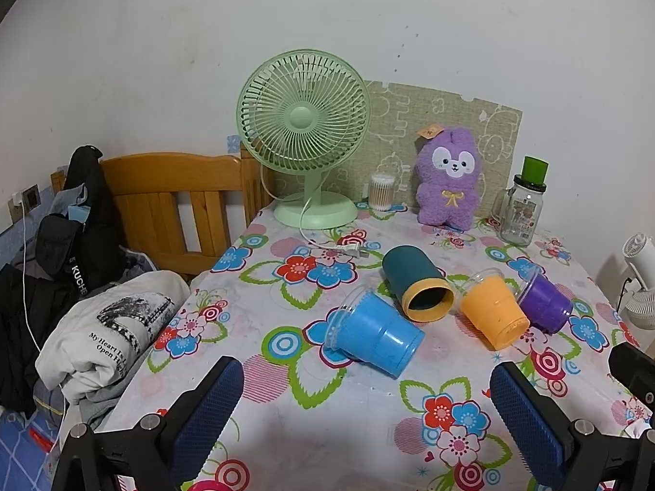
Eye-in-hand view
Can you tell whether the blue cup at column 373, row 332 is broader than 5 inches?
No
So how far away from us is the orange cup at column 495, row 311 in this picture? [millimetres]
319
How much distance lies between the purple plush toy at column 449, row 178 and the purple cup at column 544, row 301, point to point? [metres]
0.329
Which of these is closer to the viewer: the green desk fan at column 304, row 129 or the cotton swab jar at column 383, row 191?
green desk fan
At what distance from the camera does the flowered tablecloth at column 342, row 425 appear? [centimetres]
24.5
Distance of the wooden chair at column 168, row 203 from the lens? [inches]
27.0
